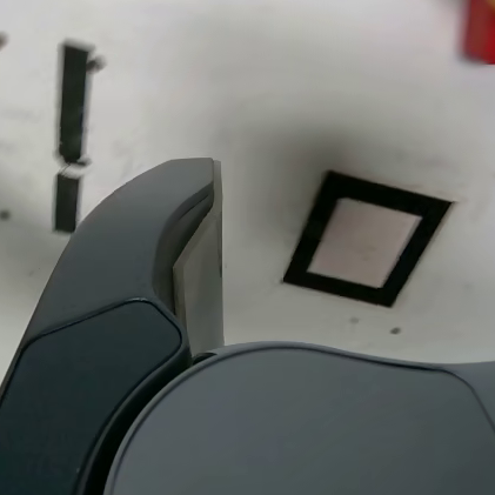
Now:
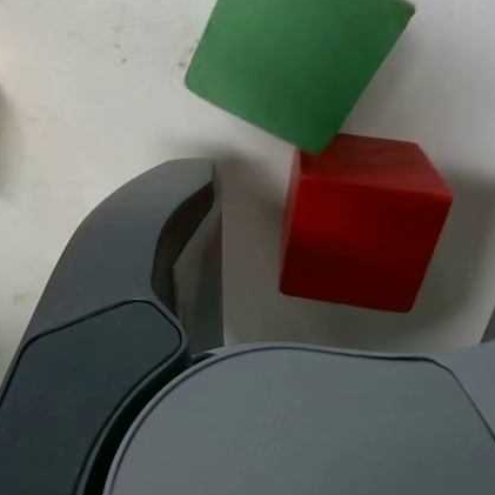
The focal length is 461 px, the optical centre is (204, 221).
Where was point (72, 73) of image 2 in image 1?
out of view
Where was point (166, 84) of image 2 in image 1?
out of view
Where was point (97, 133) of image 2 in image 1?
[324, 10]
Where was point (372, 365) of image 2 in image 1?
on the gripper
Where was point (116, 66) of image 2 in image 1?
out of view
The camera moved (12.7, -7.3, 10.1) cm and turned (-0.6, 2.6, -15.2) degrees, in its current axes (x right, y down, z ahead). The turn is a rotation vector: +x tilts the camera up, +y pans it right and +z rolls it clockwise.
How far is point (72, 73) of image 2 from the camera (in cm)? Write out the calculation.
In image 1: out of view, so can't triangulate
Estimated depth ≈ 15.7 cm
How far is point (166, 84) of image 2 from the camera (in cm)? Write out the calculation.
In image 1: out of view, so can't triangulate
Estimated depth ≈ 15.2 cm
